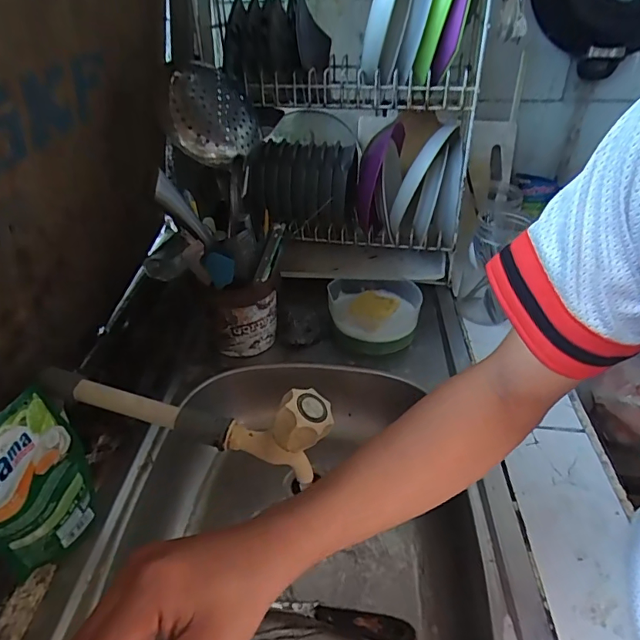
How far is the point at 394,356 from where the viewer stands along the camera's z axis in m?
0.738

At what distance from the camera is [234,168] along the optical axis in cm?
66.0

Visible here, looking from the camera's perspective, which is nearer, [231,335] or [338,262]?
[231,335]

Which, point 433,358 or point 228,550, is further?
point 433,358

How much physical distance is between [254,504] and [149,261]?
18.16 inches

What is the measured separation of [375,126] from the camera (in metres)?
1.104

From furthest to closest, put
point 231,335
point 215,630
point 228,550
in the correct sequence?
1. point 231,335
2. point 228,550
3. point 215,630

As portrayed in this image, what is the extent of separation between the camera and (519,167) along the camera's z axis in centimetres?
109.5

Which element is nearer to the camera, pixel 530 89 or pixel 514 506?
pixel 514 506

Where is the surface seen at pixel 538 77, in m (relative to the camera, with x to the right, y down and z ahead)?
(0.466, -0.517, 1.008)

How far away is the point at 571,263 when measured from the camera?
0.296 m

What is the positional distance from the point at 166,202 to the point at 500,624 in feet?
1.835

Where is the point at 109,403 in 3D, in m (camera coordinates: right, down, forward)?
(-0.210, 0.083, 0.471)

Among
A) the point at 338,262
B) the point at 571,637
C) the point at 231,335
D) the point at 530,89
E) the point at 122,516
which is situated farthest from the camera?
the point at 530,89

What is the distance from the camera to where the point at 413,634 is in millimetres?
504

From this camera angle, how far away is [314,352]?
73.5 centimetres

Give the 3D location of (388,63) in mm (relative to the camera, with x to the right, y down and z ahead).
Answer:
(101, -379, 700)

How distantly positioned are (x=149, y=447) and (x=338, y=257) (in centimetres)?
50.0

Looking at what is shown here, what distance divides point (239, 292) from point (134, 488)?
0.275 m

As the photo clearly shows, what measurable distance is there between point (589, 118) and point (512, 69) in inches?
9.17

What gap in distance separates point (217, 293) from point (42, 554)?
1.179ft

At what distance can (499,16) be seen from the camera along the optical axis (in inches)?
27.25

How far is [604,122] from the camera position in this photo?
43.06 inches
